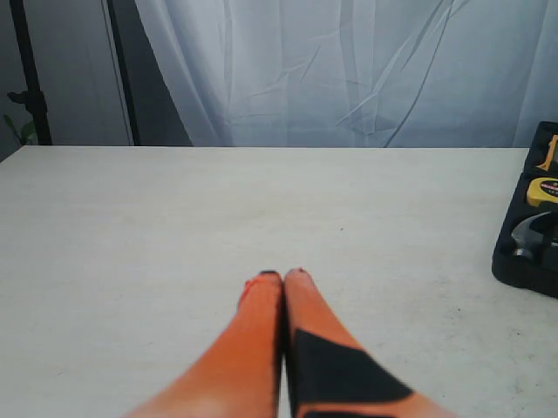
### Find the depth of the spot at pixel (549, 78).
about 72 cm

### distance camera the spot at pixel (416, 269)
about 44 cm

### From this vantage point, how far off is the spot at pixel (555, 239)?
about 43 cm

### Which object lies further away from the lens, the spot at pixel (337, 113) or the spot at pixel (459, 238)?
the spot at pixel (337, 113)

### What's the range from the camera to the spot at pixel (209, 253)?
about 46 cm

### how far apart the spot at pixel (459, 238) and the spot at pixel (486, 56)
about 38 cm

### Distance from camera to the spot at pixel (486, 56): does it exceed 50 cm?
yes

